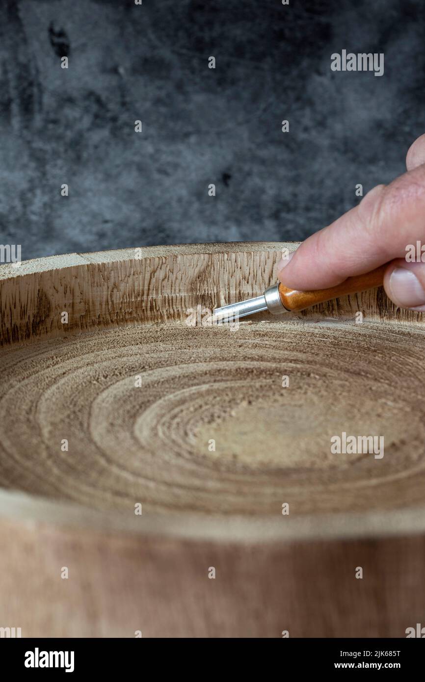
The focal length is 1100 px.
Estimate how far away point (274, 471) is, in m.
0.30
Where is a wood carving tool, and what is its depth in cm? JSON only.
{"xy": [298, 299], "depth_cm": 38.8}
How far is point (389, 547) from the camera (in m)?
0.26
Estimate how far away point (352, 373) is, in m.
0.36
